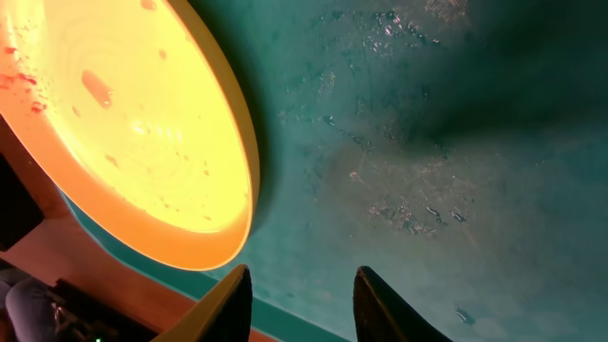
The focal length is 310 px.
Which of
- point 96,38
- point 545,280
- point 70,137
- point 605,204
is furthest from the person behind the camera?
point 70,137

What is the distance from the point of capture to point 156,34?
134mm

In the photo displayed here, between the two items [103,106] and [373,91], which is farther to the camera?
[103,106]

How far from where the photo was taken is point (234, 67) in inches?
5.03

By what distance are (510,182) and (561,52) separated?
4.2 centimetres

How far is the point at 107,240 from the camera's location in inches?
10.09

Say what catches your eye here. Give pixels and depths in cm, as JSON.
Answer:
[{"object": "wet tray floor", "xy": [428, 142], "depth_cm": 10.8}]

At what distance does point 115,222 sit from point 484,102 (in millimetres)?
237

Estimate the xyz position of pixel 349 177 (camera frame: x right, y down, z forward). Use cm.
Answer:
(2.0, 0.3, 13.1)

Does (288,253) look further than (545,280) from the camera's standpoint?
Yes

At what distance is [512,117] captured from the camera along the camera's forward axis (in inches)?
3.65

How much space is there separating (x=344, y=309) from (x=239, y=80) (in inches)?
5.56

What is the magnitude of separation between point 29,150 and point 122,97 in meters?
0.102

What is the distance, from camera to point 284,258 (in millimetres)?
182

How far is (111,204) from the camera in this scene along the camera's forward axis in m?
0.225

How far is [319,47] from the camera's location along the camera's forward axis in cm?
10.8

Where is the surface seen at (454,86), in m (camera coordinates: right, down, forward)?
(0.048, -0.026, 0.096)

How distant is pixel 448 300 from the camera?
0.467ft
